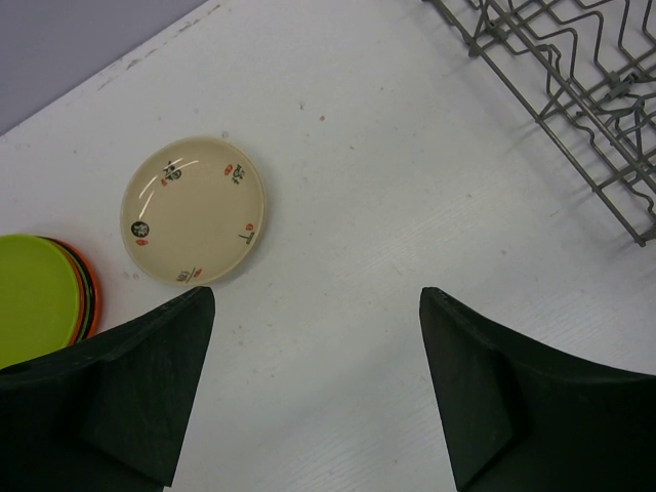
To reach the lime green plate at (39, 291) from the image centre, should the gripper move towards or away from the image's left edge?
A) towards
B) away from
A
Suppose the image is cut in two down the middle and only the right piece is saved. Is the beige plate at (195, 202) in the saved piece?
A) yes
B) no
B
